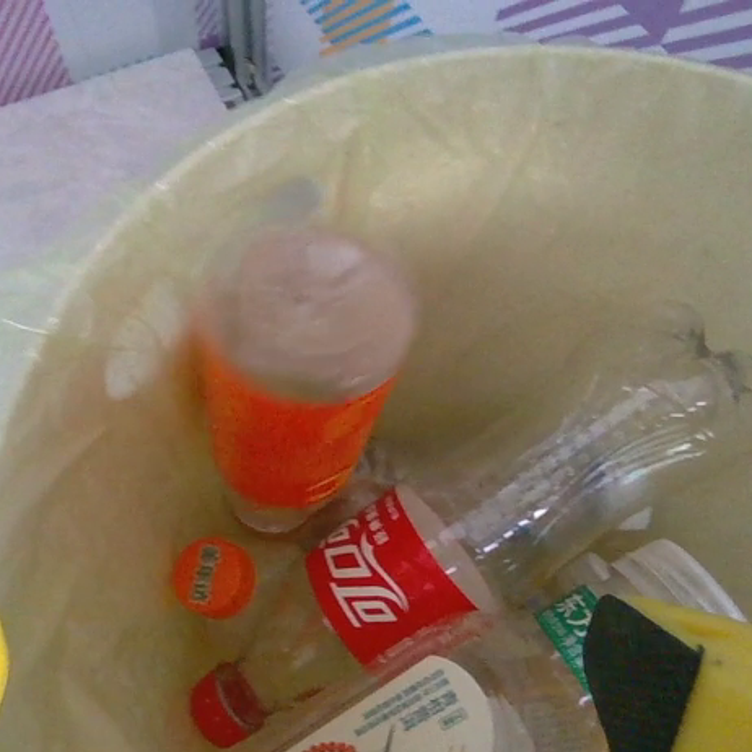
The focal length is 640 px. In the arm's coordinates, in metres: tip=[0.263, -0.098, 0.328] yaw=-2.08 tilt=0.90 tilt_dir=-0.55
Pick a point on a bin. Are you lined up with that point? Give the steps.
Bin: pixel (554, 98)
Where the gripper would land if lowered straight down: (271, 677)
Gap right in the picture: about 0.078 m
Gap up in the picture: about 0.144 m
Picture right, in the arm's axes = (cos(yaw), sin(yaw)) = (cos(-2.08), sin(-2.08)) = (-0.487, -0.873)
Picture up, in the arm's axes = (-sin(yaw), cos(yaw)) = (0.873, -0.487)
Move = gap right * picture right + gap up * picture up = 0.078 * (-0.487, -0.873) + 0.144 * (0.873, -0.487) = (0.088, -0.138) m
Target = tip + move = (0.263, -0.098) + (0.088, -0.138) = (0.351, -0.236) m
Distance to move = sqrt(0.088^2 + (-0.138)^2) = 0.164 m
Lined up (within 0.02 m)? 0.164 >= 0.02, so no
